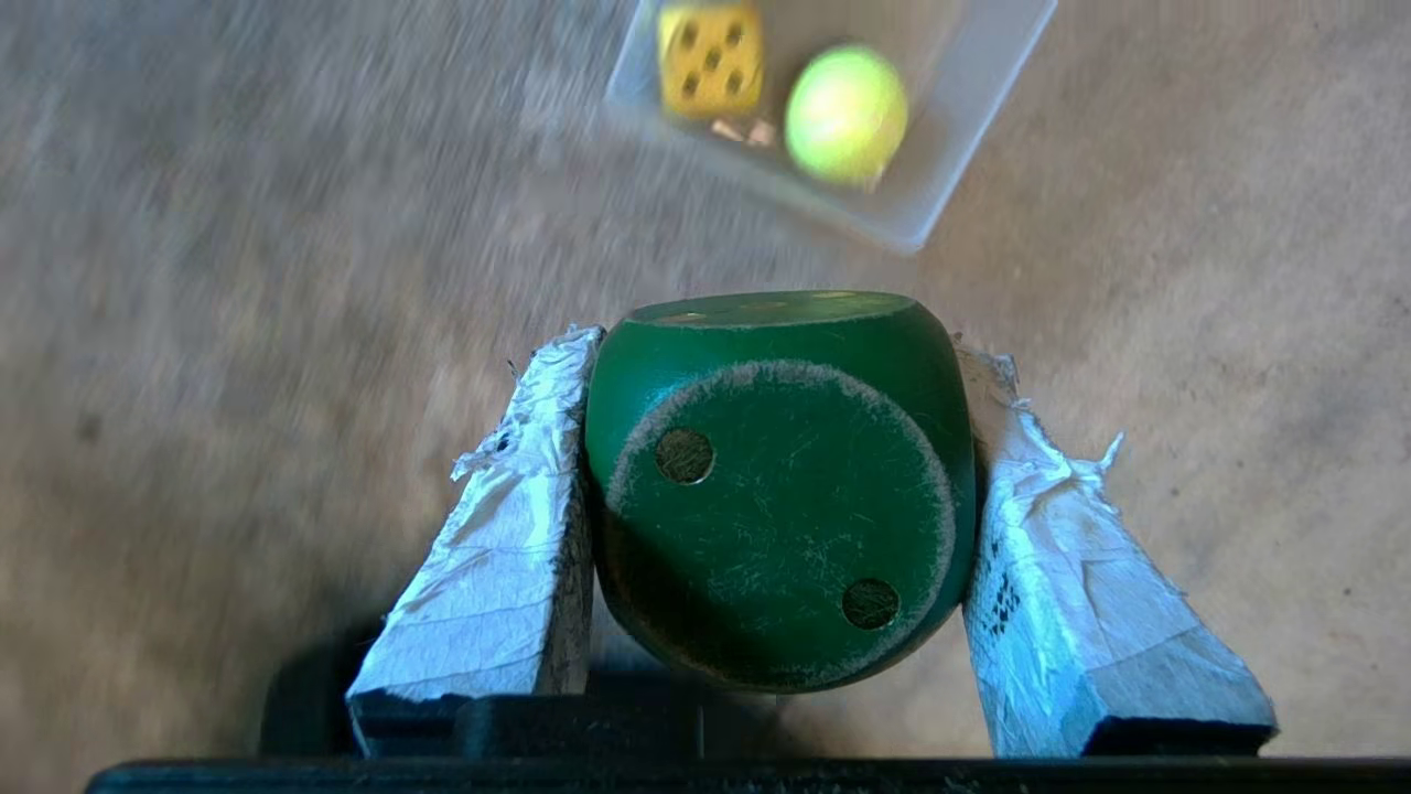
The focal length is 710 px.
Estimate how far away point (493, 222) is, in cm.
42.5
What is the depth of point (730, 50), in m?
0.346
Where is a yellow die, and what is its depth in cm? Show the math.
Position in the image: (708, 34)
Edge pixels: (660, 62), (762, 59)
Span in pixels = √((762 − 660)² + (62 − 59)²) = 102 px
True span ≈ 5.1 cm
Depth = focal length × true span / span in pixels = 710 × 5.1 / 102 = 35.5 cm
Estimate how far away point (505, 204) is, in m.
0.421
